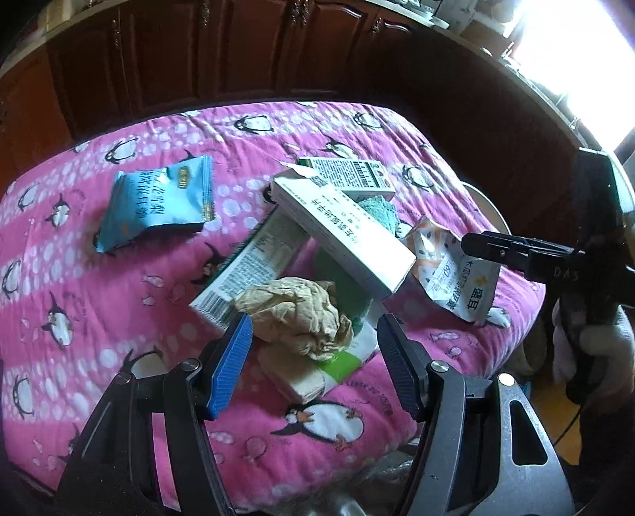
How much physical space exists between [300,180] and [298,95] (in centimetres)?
133.1

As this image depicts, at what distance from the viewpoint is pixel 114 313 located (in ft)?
0.517

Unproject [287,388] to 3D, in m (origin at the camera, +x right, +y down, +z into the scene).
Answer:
(-0.017, 0.083, 0.143)

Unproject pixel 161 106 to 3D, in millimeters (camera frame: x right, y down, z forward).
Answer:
(-762, -767, 870)

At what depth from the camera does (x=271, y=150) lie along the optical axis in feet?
0.918

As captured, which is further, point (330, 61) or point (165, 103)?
point (330, 61)

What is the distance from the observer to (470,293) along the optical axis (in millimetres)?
203

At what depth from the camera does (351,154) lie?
0.310 metres

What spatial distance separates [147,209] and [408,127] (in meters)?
0.445

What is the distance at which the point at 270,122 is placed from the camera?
306mm

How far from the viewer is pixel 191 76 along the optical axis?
80.6cm

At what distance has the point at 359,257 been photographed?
153mm

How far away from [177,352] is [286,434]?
0.340 feet

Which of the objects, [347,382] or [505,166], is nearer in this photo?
[347,382]

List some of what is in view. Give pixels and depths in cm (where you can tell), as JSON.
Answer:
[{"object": "crumpled brown paper wad", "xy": [298, 314], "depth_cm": 13.5}, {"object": "blue snack packet", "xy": [159, 203], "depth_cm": 17.4}, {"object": "pink penguin-print blanket", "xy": [79, 278]}, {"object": "barcode", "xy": [216, 307], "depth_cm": 13.8}, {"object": "long white box", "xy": [341, 234], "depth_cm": 15.7}]

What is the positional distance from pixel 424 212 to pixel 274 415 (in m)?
0.280

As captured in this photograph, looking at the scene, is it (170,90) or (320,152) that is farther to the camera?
(170,90)

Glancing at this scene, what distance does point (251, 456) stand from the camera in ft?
0.355
